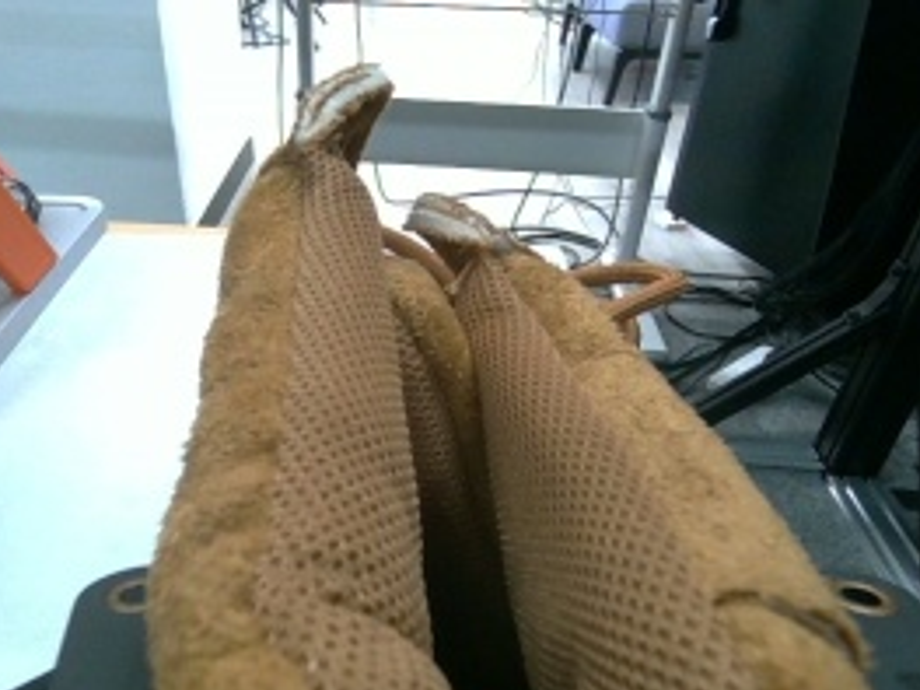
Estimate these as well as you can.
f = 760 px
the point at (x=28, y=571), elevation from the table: 0 mm
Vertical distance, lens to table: 178 mm
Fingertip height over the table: 105 mm
